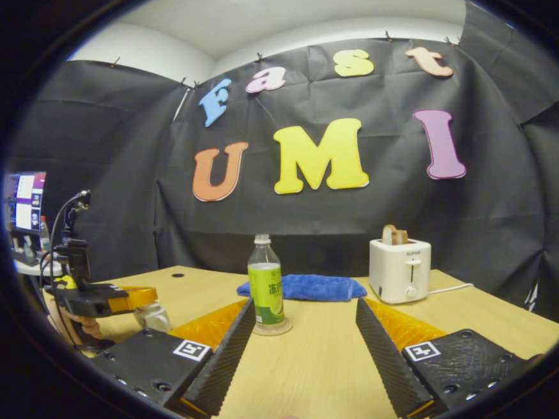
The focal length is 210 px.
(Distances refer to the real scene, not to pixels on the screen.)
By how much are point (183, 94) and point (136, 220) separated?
1.271 meters

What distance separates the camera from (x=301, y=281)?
577 millimetres

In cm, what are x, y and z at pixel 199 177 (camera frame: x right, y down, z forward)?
(-43.1, -19.2, 102.6)

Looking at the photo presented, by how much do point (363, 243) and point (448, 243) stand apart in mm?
307

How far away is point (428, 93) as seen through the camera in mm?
544

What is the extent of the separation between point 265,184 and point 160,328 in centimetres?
69.3

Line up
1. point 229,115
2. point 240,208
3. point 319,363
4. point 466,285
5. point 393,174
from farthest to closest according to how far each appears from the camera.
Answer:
point 229,115, point 240,208, point 393,174, point 466,285, point 319,363

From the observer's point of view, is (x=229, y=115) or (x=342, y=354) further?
(x=229, y=115)

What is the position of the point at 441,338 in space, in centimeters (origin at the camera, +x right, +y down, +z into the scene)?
(7.1, 6.9, 5.3)

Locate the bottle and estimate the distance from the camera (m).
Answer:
[266, 287], 0.334 m

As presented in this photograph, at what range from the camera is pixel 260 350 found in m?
0.263

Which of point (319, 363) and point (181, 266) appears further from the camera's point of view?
point (181, 266)

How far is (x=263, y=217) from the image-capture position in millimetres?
807

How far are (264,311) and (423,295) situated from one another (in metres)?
0.364

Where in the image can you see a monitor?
(25, 209)

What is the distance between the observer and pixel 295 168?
0.778 meters

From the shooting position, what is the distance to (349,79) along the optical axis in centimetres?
74.1

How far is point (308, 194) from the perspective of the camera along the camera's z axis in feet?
2.420

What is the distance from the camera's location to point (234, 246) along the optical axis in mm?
851
